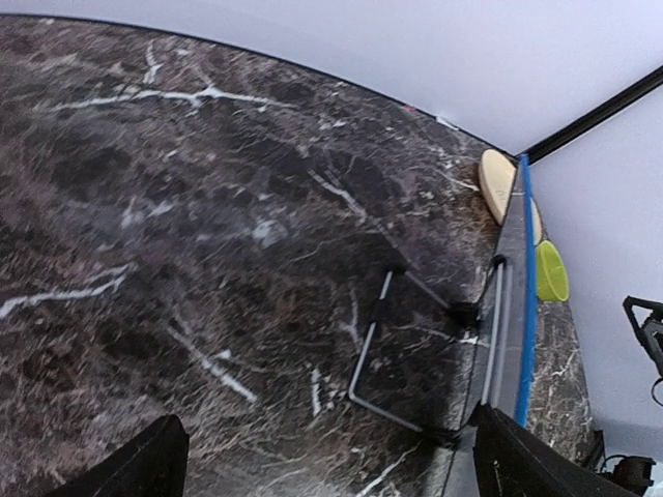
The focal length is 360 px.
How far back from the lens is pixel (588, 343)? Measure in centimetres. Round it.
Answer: Around 66 centimetres.
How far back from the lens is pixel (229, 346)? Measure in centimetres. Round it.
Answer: Around 25 centimetres.
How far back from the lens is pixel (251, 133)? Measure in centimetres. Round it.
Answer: Around 34 centimetres.
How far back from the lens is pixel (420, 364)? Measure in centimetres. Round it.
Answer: Around 35 centimetres.
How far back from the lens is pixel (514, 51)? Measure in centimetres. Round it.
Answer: Around 47 centimetres.
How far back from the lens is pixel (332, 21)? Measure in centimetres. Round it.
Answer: Around 39 centimetres.
